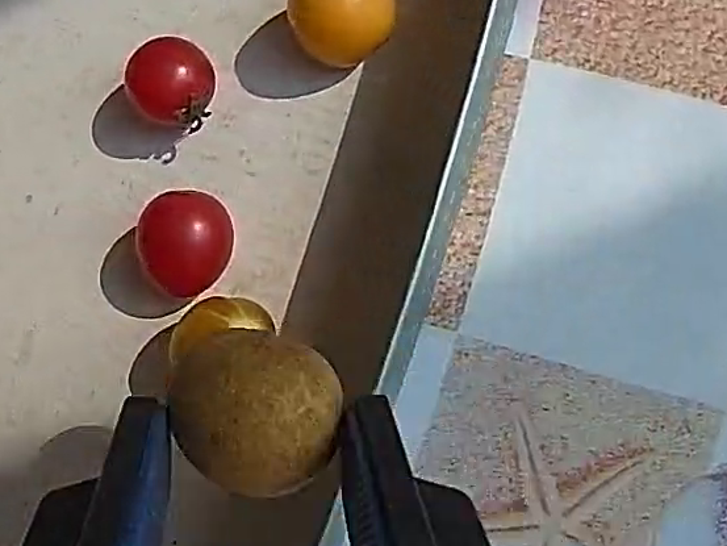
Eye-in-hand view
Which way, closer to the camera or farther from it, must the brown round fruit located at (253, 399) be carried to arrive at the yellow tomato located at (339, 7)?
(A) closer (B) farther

B

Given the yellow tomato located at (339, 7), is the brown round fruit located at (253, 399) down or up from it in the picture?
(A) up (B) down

B

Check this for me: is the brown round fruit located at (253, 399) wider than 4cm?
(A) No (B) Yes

A

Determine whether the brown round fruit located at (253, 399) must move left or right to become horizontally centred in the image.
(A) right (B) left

A

